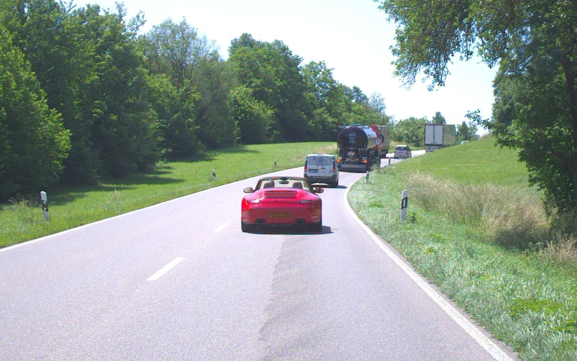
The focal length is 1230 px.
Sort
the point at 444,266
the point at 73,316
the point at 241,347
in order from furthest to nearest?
the point at 444,266, the point at 73,316, the point at 241,347

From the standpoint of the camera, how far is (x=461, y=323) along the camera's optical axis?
1196cm

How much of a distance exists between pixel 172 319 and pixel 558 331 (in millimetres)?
4173

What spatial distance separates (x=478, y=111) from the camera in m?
29.3

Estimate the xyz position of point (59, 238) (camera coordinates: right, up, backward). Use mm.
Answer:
(-4828, -1207, -26007)

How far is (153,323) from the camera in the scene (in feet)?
39.5

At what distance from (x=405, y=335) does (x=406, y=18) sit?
19.0m

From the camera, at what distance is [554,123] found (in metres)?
28.6

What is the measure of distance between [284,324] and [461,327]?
1.68 metres

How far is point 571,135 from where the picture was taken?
28.8m

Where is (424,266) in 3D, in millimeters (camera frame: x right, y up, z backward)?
(2038, -1275, -18458)

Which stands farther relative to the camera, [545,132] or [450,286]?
[545,132]

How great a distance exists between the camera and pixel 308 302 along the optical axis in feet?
45.5

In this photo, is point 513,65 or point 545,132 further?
point 545,132

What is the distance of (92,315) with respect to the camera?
497 inches

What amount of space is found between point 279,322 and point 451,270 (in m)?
4.69

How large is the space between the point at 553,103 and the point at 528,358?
1985 centimetres

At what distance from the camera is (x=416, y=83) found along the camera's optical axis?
3101cm

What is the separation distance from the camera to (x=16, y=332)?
1151 cm

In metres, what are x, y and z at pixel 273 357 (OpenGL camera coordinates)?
(-0.12, -1.41, -9.86)

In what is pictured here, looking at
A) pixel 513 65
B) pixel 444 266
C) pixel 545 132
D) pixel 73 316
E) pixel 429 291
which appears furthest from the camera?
pixel 545 132

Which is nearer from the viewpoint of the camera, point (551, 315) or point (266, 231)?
point (551, 315)

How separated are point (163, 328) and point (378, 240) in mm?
13805
